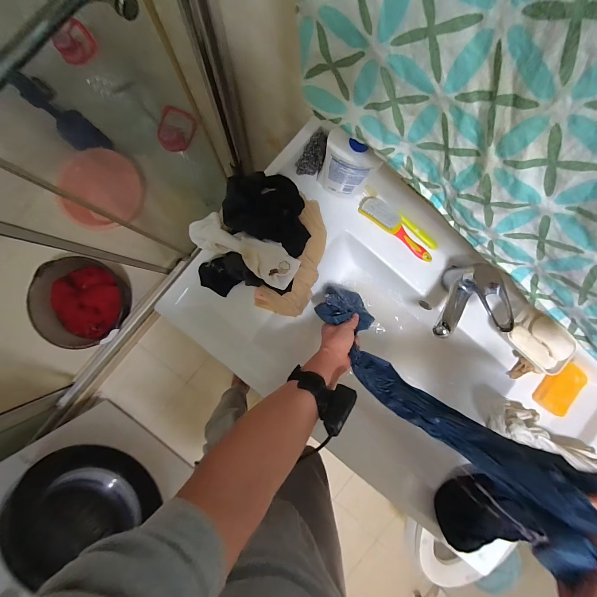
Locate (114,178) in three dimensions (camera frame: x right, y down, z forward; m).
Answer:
(-0.767, -0.502, 1.172)

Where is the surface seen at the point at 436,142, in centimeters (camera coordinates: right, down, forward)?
(10.4, -11.7, 21.0)

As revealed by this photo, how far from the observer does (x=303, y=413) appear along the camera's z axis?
1.261ft

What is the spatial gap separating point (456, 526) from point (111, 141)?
1568 mm

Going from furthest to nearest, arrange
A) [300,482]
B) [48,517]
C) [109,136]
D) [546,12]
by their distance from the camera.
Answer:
[109,136] > [48,517] > [300,482] > [546,12]

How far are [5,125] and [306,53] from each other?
138.7cm

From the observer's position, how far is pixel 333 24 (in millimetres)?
178

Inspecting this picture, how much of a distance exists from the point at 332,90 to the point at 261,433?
1.135 ft

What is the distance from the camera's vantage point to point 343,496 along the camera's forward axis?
130.7 centimetres

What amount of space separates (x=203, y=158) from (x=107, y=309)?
801 mm

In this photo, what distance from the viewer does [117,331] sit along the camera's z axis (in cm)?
117.7

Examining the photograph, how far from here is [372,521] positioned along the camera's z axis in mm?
1362

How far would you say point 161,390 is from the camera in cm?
134.5

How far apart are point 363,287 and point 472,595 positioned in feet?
5.121

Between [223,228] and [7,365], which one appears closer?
[223,228]

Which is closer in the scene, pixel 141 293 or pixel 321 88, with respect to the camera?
pixel 321 88

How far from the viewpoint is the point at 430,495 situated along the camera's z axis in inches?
21.55

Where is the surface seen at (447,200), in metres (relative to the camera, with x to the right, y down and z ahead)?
(0.129, -0.085, 0.243)

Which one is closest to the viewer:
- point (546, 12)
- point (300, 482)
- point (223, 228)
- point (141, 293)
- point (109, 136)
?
point (546, 12)

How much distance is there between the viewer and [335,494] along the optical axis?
1.296 m

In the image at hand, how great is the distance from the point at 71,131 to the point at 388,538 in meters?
2.410

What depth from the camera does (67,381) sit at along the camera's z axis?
3.836 ft

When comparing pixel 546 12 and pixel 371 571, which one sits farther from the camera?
pixel 371 571
